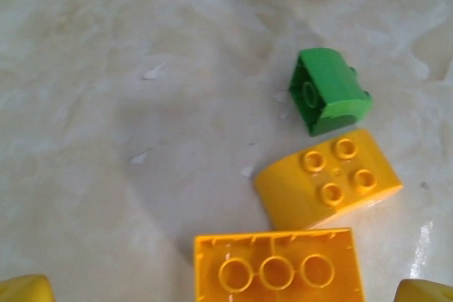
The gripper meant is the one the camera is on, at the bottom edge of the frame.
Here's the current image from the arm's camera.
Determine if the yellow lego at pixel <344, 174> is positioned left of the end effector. no
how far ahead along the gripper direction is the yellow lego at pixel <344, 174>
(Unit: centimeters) ~6.9 centimeters
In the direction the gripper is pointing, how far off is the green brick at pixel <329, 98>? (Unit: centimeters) ~8.5 centimeters
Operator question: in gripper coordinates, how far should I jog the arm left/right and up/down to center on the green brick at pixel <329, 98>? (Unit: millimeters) 47 millimeters right / 30 millimeters up
